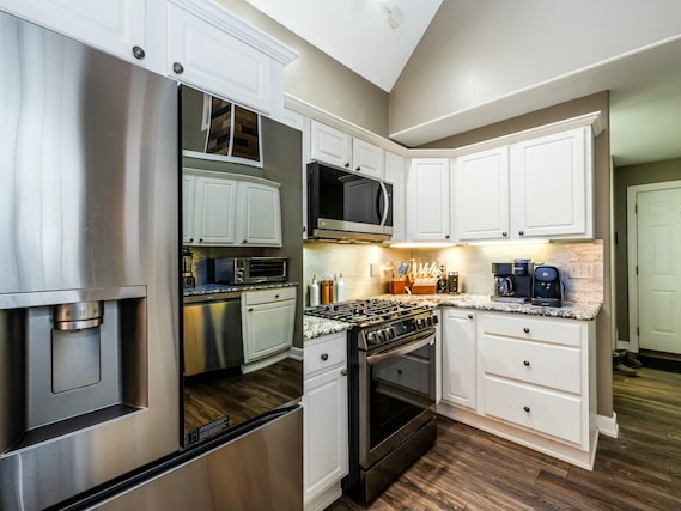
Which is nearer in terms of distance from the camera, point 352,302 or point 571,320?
point 571,320

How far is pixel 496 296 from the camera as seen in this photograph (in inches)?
111

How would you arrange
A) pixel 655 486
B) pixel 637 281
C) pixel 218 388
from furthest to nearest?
1. pixel 637 281
2. pixel 655 486
3. pixel 218 388

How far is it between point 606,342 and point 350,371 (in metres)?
2.09

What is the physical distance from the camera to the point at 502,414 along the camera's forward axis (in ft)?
8.06

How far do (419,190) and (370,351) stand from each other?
5.83ft

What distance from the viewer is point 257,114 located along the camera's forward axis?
4.08 ft

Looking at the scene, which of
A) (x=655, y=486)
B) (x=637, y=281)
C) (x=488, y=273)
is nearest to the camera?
(x=655, y=486)

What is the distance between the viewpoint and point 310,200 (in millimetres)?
2174

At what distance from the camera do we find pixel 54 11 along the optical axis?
0.92 m

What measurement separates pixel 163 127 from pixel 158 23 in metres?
0.43

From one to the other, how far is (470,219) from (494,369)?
49.6 inches

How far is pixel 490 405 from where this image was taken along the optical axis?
8.25 feet

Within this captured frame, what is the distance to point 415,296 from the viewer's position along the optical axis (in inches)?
123

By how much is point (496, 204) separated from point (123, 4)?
2691mm

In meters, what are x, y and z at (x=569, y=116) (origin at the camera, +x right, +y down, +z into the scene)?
(1.82, -1.10, 2.66)

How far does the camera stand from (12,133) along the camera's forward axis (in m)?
0.72

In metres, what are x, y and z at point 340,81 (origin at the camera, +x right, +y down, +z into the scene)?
(0.00, -1.49, 2.90)

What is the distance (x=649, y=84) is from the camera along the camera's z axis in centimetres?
242

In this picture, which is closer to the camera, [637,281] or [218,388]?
[218,388]

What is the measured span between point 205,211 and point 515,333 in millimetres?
2228

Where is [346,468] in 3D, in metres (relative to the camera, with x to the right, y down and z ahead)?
(0.03, 1.17, 1.85)

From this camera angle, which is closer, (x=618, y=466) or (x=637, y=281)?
(x=618, y=466)
